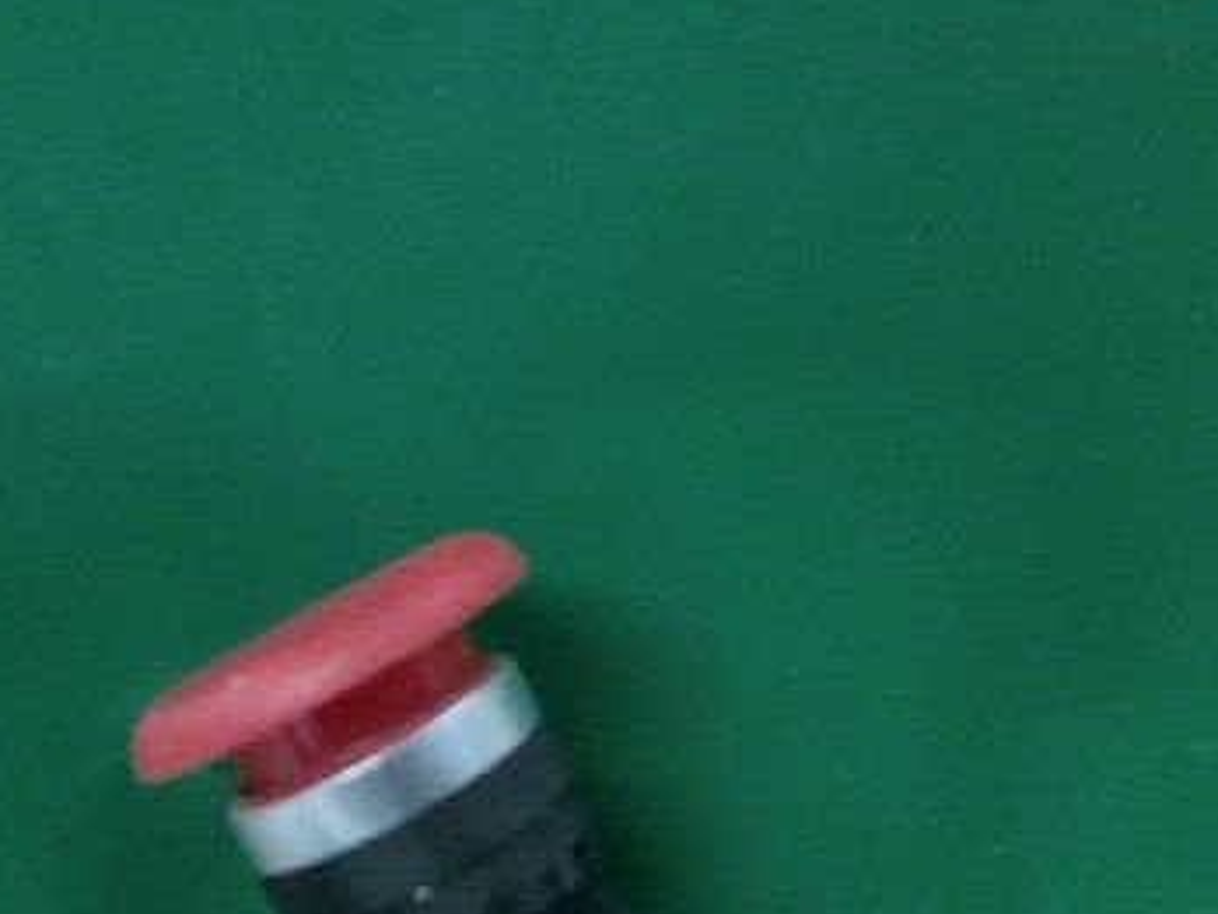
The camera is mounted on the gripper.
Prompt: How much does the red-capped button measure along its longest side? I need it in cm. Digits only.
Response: 3.5

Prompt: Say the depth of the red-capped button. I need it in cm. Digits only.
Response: 13.6

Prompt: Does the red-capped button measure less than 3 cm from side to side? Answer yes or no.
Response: yes

